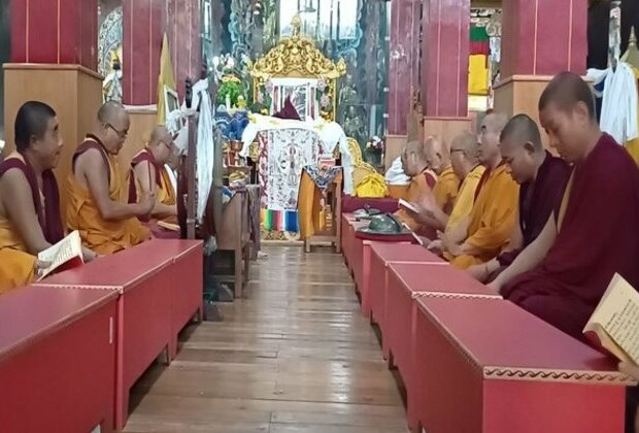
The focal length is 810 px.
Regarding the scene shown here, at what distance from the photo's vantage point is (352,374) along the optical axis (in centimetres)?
383

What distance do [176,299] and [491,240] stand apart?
1624 millimetres

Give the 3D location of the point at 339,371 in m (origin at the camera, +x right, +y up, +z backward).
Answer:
(0.10, -0.74, -3.88)

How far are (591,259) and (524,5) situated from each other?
2.89 metres

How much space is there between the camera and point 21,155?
3633 mm

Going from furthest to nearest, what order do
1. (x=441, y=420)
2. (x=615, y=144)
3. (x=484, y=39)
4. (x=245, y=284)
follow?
(x=484, y=39) > (x=245, y=284) > (x=615, y=144) > (x=441, y=420)

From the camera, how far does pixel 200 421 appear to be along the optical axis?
305 centimetres

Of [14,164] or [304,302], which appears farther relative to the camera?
[304,302]

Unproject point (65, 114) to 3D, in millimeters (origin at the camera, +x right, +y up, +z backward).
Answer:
(-1672, 668, -5328)

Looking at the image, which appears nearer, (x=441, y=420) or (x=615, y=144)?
(x=441, y=420)

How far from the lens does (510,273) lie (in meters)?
3.37

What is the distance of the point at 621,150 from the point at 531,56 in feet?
8.36

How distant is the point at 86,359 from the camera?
7.99ft

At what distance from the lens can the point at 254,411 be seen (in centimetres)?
318

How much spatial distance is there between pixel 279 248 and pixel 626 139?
13.9ft

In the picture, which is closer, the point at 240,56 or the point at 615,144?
the point at 615,144

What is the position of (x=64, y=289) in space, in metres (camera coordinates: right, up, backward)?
(-0.84, -0.24, -2.65)

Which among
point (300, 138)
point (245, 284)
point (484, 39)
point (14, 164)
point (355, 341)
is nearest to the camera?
point (14, 164)

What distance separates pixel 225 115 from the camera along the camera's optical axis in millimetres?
9445

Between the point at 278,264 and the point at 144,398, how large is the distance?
476 cm

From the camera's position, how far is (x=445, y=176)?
5.96 m

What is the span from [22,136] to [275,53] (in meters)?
11.1

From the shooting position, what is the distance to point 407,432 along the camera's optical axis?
9.82 ft
